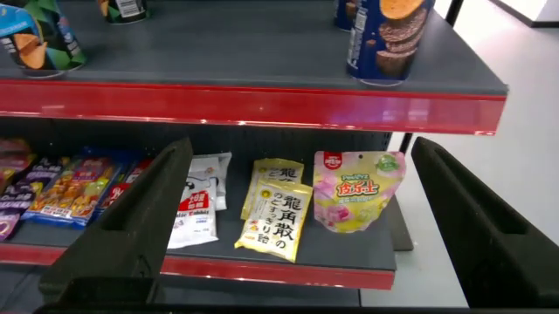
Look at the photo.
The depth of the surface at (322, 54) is 34.0 centimeters.
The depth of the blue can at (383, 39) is 25.5 centimeters.
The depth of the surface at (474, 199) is 9.3 centimeters.
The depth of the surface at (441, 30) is 38.9 centimeters.
